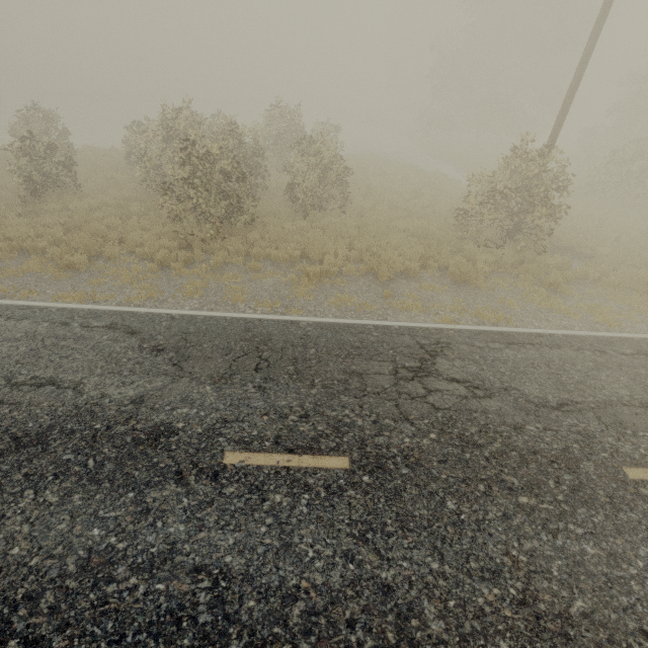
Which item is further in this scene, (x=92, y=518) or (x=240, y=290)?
(x=240, y=290)

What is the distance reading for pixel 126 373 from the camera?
5.76 meters

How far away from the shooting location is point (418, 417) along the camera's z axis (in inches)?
211

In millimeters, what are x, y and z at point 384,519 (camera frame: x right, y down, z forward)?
(753, 2449, 4051)

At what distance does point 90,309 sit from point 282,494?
627cm

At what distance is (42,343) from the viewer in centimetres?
627

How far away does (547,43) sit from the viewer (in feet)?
77.3

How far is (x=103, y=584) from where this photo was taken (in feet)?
11.1

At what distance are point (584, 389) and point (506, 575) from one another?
412cm

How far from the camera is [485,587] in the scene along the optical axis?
3.56 meters

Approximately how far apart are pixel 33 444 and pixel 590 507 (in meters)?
7.68

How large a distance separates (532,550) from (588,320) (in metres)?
7.09

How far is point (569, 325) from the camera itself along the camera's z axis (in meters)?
8.27

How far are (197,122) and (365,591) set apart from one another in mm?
16331

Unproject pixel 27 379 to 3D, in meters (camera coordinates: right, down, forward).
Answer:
(-5.03, 0.94, 5.51)

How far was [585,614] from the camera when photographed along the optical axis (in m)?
3.44

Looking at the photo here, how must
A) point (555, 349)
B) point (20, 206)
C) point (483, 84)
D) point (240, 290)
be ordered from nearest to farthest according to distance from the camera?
point (555, 349)
point (240, 290)
point (20, 206)
point (483, 84)

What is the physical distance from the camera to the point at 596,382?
6324mm

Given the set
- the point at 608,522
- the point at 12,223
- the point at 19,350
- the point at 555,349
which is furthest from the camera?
the point at 12,223

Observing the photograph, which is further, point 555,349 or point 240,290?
point 240,290

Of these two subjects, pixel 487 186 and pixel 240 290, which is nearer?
pixel 240 290
